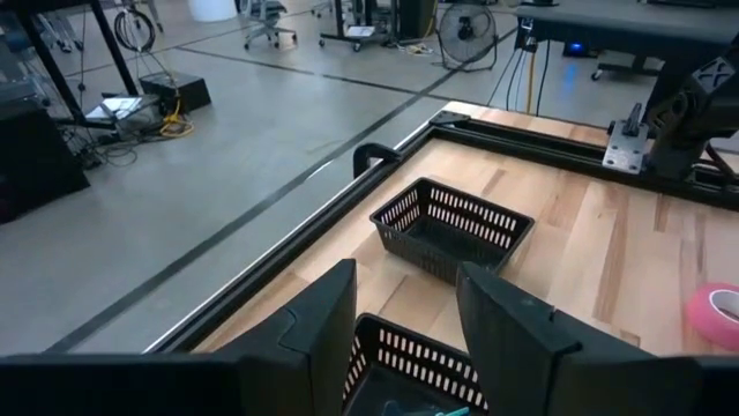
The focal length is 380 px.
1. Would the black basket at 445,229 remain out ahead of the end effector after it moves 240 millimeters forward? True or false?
true
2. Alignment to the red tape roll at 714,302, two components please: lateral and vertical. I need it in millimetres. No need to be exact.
331 to the right, 157 down
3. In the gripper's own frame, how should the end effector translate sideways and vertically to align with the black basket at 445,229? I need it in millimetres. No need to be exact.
83 to the right, 135 down
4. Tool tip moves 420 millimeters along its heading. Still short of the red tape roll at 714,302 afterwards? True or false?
false
